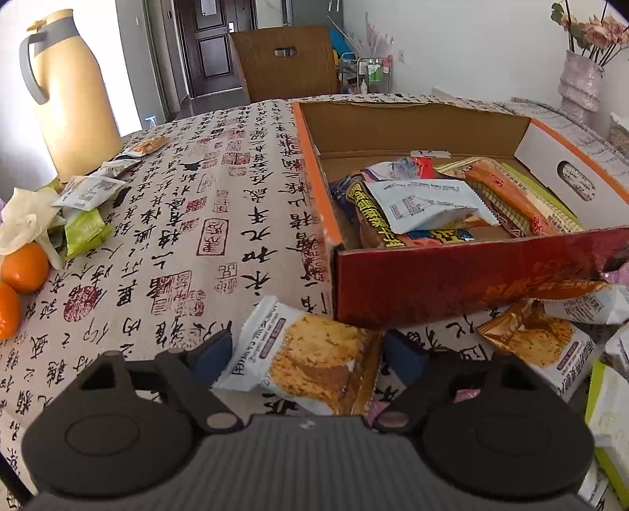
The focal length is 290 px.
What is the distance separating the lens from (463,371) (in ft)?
0.253

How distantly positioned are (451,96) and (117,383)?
159.5 cm

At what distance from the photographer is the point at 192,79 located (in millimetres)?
3503

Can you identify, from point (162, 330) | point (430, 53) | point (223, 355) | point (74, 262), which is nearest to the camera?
point (223, 355)

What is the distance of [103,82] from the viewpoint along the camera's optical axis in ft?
1.104

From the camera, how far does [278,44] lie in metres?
0.845

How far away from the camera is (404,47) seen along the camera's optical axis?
1.393m

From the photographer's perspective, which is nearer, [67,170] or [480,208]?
[480,208]

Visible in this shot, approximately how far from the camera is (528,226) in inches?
7.33

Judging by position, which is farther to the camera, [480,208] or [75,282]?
[75,282]

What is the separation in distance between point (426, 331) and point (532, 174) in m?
0.309

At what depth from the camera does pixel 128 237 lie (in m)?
0.240

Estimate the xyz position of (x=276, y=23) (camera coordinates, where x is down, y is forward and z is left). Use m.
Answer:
(-3.500, 3.229, 0.472)

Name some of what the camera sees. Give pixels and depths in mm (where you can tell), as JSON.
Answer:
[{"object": "white cracker packet", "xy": [302, 358], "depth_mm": 129}, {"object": "yellow thermos", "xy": [66, 86]}, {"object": "red cardboard box", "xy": [451, 286], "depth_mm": 135}]

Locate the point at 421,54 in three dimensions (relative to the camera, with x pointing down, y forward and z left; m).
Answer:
(-1.182, 1.267, -0.637)

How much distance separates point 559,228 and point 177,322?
1.026 feet

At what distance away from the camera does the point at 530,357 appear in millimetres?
124

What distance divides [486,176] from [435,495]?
0.272 meters
